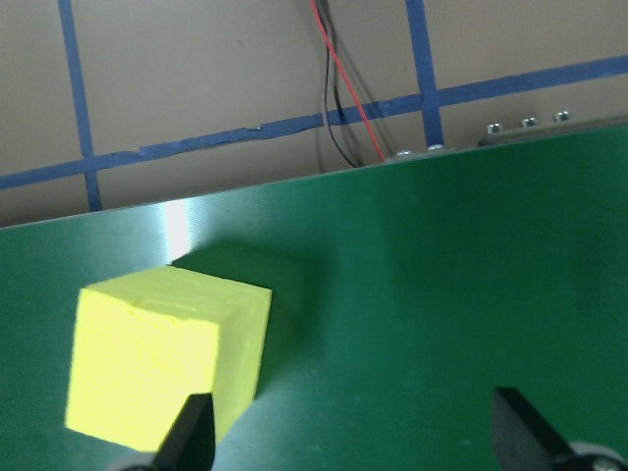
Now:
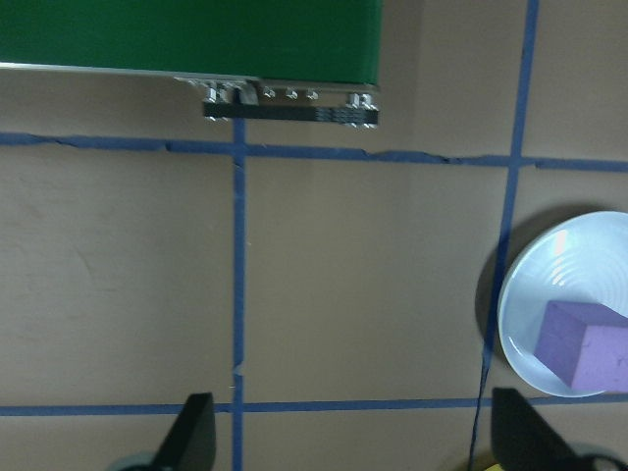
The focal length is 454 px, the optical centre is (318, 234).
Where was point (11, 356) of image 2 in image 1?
out of view
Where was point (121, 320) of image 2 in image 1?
out of view
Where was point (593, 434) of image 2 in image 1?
out of view
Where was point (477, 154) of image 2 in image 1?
out of view
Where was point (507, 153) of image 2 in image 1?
out of view
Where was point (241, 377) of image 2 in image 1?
out of view
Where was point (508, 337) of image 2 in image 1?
out of view
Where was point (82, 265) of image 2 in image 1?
out of view
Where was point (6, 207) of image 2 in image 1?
out of view
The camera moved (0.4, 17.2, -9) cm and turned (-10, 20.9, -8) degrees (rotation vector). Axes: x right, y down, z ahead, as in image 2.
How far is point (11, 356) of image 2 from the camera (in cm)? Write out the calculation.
Match in image 1: out of view, so can't triangulate
Estimated depth ≈ 41.5 cm
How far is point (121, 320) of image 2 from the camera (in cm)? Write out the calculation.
Match in image 1: out of view, so can't triangulate
Estimated depth ≈ 42.0 cm
